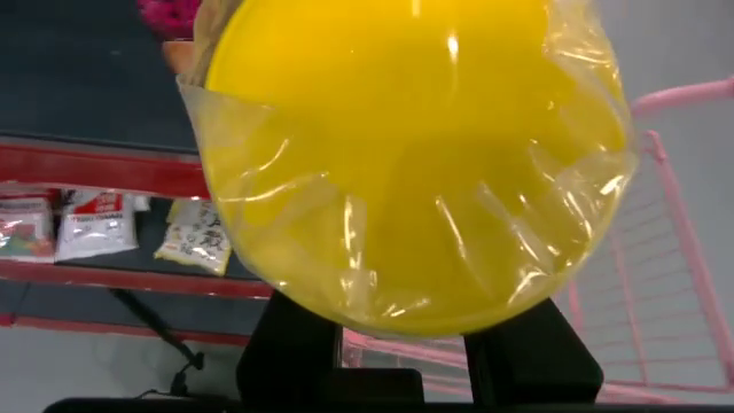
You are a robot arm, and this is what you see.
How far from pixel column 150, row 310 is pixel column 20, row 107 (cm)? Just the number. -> 85.3
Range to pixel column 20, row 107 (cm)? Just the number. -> 33.8
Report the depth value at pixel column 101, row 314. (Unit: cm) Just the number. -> 104.2
